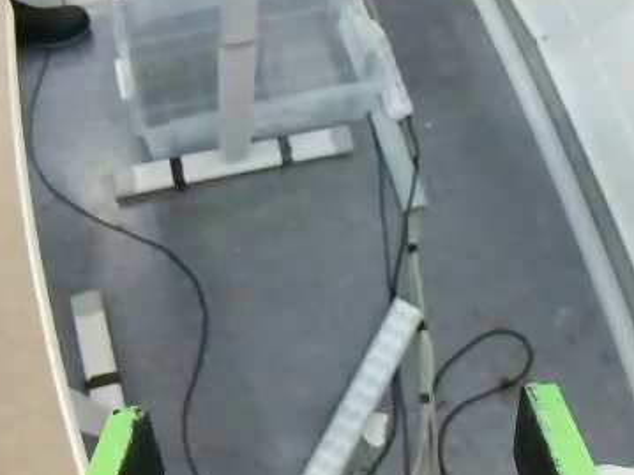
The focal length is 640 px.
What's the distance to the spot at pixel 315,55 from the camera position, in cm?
144 cm
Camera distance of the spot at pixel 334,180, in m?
1.35 m
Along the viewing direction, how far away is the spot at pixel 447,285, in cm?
130 cm
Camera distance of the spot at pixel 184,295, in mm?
1231 mm
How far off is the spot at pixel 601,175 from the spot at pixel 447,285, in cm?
44 cm
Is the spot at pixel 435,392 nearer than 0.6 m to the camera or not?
no
